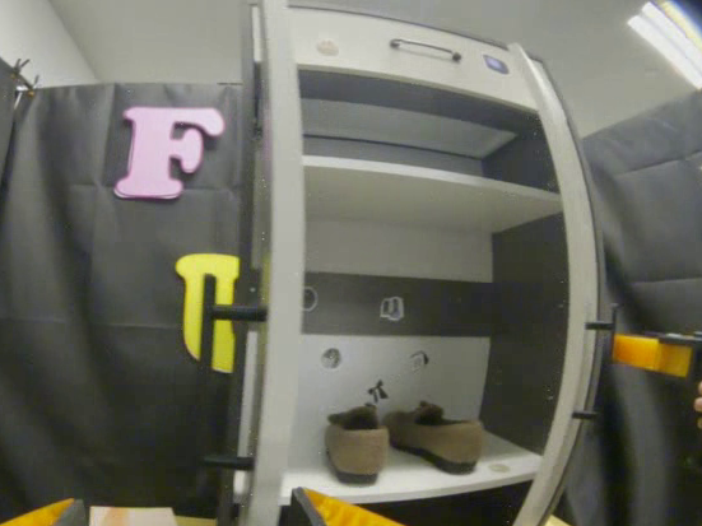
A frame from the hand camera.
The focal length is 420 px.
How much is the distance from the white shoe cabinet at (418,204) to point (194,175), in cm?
61.8 cm

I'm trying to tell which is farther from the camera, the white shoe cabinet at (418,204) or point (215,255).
point (215,255)

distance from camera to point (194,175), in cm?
98.9 cm

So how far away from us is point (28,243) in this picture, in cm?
77.4 cm

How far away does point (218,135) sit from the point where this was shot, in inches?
41.1 in

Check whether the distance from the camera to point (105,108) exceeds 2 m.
no

